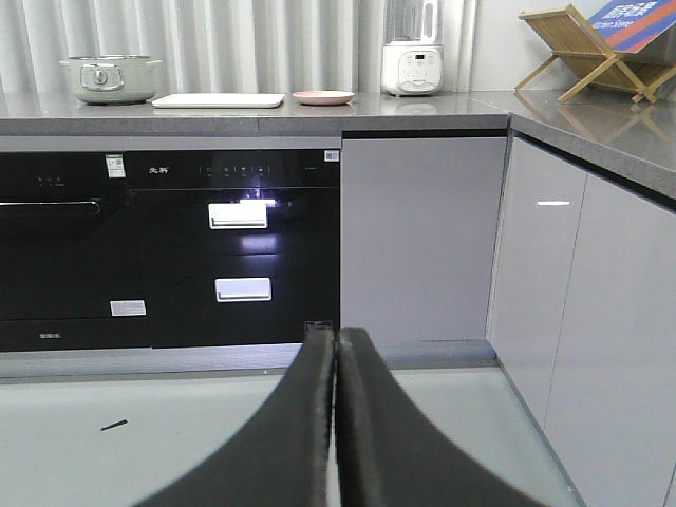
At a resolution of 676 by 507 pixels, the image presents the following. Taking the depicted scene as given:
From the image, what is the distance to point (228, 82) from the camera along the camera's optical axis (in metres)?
1.981

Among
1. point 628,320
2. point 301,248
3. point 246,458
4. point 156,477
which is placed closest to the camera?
point 246,458

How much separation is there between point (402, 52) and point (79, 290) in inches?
49.36

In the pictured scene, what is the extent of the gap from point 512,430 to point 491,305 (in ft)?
1.189

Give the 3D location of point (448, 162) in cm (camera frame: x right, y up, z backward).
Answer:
(30.3, 20.9, -144.8)

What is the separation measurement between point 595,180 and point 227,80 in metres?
1.411

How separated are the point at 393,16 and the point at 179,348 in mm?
1367

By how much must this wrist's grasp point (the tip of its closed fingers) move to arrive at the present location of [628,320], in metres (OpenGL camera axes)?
(0.498, -0.113, -0.786)

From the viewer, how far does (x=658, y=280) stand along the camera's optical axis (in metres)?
0.823

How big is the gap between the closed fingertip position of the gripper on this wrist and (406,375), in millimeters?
1612

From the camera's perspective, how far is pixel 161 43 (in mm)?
1931

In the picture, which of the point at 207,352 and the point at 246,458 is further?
the point at 207,352

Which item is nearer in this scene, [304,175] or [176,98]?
[304,175]

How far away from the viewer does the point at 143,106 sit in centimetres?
155.3

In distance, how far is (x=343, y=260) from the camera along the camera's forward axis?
5.087 feet

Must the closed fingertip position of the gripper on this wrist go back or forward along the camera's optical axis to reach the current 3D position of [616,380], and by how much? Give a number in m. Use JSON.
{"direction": "forward", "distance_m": 0.828}

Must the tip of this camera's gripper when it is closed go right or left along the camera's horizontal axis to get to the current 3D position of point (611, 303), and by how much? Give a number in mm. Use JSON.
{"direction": "right", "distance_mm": 495}

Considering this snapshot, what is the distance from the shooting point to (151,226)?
148.4 centimetres

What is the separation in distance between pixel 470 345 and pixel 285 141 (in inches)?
34.81

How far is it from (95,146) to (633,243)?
1.271m

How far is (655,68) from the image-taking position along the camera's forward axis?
5.339 feet

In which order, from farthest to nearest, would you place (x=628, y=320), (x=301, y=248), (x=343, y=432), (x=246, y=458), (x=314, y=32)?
(x=314, y=32), (x=301, y=248), (x=628, y=320), (x=343, y=432), (x=246, y=458)

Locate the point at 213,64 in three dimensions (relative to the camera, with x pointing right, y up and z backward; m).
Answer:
(-0.455, 0.630, -1.915)

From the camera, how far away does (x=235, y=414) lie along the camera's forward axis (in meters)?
1.505

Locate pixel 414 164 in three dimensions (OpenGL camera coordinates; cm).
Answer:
(21.0, 20.3, -144.5)

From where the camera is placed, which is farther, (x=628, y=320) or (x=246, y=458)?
(x=628, y=320)

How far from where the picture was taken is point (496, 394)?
1570 mm
